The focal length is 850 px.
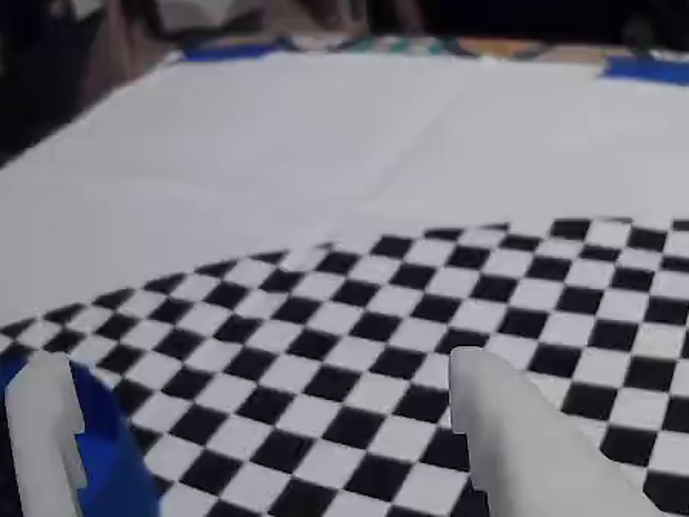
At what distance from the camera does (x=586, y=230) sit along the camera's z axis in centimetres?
40.4

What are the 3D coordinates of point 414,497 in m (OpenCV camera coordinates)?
(0.023, 0.082, 0.278)

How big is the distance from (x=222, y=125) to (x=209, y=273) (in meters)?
0.193

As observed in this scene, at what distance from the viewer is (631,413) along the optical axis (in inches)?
11.56

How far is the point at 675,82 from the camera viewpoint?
21.19 inches

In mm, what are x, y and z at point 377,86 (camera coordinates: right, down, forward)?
(23, -123, 600)

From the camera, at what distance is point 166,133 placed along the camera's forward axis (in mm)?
588

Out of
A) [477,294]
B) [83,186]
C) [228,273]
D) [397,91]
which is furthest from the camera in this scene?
[397,91]

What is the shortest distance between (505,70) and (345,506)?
403 millimetres

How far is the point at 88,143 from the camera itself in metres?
0.601

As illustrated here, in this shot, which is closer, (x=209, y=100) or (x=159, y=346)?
(x=159, y=346)

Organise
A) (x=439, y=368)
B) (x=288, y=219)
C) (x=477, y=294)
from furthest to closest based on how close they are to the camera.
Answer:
(x=288, y=219), (x=477, y=294), (x=439, y=368)

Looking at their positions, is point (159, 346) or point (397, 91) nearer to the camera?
point (159, 346)

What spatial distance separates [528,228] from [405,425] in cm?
14.7

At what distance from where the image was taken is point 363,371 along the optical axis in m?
0.340

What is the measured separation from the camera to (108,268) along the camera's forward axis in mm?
440

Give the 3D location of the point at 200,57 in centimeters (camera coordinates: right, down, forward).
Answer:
(-13.0, -17.9, 73.3)

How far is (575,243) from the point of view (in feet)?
1.294

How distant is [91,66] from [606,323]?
3.422 ft

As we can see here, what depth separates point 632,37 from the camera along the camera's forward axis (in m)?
1.017

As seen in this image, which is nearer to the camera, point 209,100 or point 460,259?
point 460,259

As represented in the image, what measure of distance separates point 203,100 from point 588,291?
14.67 inches

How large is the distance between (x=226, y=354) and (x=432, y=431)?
10.4 centimetres
